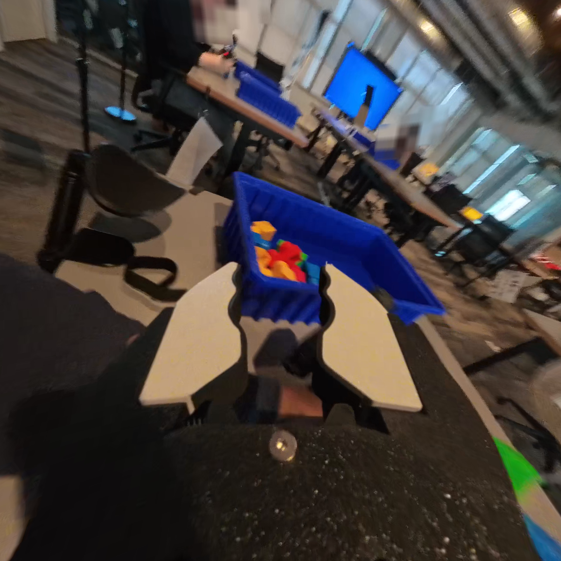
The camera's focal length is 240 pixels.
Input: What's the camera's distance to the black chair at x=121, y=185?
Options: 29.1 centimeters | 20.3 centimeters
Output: 29.1 centimeters
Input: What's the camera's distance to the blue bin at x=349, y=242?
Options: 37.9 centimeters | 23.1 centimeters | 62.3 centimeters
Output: 62.3 centimeters
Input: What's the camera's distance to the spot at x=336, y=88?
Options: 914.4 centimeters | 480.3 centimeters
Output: 480.3 centimeters
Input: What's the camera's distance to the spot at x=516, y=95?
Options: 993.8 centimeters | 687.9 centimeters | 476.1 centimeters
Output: 476.1 centimeters
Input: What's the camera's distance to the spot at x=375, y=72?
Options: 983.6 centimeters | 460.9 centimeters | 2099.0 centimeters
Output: 460.9 centimeters
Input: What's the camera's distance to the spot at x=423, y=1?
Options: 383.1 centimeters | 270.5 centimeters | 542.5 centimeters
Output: 383.1 centimeters
